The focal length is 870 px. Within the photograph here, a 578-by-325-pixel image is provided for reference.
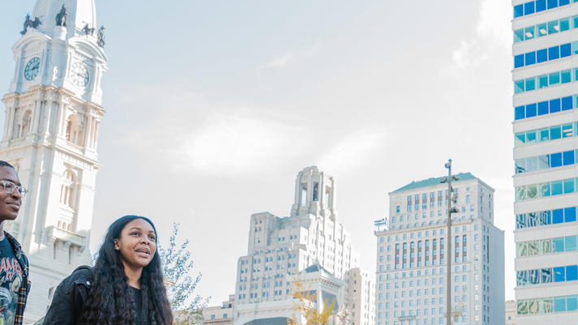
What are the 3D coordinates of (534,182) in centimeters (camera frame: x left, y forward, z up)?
(-2038, 7161, -171)

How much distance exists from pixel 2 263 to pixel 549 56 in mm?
73687

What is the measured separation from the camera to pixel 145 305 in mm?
4946

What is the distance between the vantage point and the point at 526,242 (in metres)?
70.9

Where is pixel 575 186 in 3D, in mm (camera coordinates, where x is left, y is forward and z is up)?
(-23036, 69391, -1912)

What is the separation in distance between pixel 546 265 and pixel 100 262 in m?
68.5

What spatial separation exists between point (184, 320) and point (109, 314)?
2570cm

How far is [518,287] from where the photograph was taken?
70521mm

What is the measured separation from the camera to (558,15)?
74.2 m

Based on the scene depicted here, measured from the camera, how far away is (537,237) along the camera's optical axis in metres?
70.3

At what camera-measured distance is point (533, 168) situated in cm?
7201

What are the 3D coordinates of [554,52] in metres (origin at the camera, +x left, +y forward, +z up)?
(-22.34, 73.48, 9.23)

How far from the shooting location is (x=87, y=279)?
4817 mm

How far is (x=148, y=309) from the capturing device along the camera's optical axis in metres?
4.94

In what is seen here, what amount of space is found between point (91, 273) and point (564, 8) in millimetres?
74540

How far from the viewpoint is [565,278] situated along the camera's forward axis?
6819 centimetres
